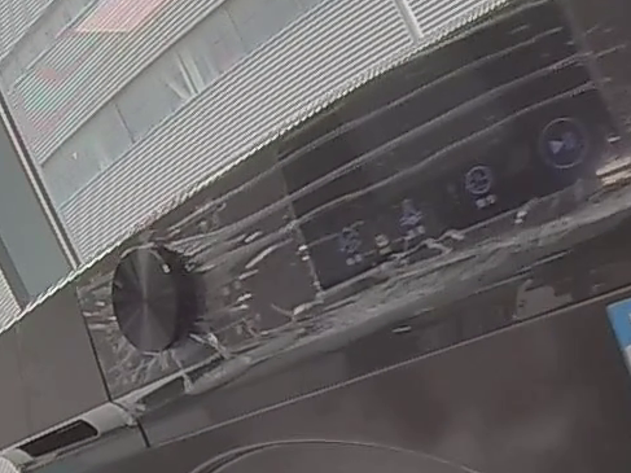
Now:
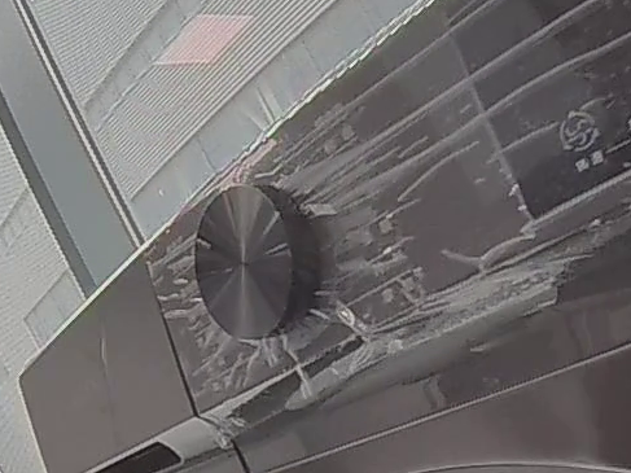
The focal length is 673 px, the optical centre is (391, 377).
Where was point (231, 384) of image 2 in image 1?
[135, 380]
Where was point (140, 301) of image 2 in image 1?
[69, 315]
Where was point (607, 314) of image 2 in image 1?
[371, 351]
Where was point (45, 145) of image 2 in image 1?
out of view
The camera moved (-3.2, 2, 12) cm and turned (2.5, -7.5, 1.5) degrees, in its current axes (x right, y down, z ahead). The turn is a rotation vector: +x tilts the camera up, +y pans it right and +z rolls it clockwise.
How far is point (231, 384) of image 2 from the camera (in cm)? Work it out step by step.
Same point in image 1: (135, 380)
Lens distortion: too large to triangulate
Depth ≈ 29.1 cm
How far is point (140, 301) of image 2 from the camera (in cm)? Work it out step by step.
Same point in image 1: (69, 315)
Lens distortion: too large to triangulate
Depth ≈ 32.3 cm
